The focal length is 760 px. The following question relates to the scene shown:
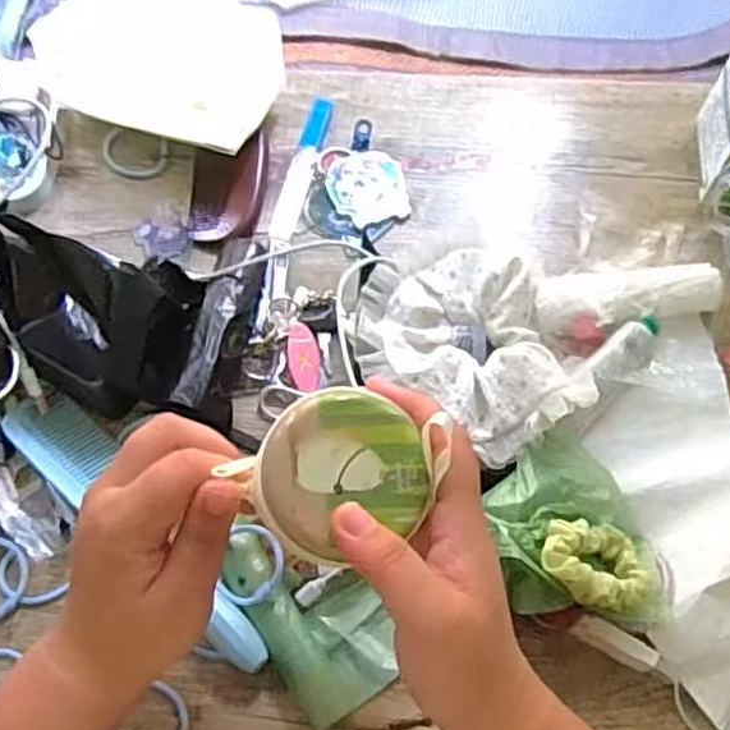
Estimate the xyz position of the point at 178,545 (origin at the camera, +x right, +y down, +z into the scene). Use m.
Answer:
(-0.076, 0.075, 0.305)

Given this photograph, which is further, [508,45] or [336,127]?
[508,45]

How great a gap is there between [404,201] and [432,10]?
0.438 meters

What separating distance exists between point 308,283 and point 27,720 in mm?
325

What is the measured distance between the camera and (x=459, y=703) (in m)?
0.285

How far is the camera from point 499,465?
0.434 m

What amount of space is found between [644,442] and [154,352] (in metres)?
0.310

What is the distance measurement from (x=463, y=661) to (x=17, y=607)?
0.278 meters

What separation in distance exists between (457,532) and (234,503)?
0.300ft

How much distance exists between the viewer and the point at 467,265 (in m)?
0.484

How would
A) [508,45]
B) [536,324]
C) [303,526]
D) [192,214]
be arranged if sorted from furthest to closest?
[508,45], [192,214], [536,324], [303,526]

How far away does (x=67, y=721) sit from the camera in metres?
0.311

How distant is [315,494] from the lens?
0.299m

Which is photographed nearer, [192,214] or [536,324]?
[536,324]

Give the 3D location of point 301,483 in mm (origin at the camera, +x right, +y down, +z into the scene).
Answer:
(-25, 49, 299)

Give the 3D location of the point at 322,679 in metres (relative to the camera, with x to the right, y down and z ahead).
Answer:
(-0.023, 0.172, 0.392)

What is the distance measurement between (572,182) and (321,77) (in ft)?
0.675

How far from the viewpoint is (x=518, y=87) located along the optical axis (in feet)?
2.072

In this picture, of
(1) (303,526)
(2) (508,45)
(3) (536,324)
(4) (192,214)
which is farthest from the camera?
(2) (508,45)

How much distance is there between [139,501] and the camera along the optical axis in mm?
301

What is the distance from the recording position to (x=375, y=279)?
0.484 meters

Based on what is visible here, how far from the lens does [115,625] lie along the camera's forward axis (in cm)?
30.5

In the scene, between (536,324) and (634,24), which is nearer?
(536,324)
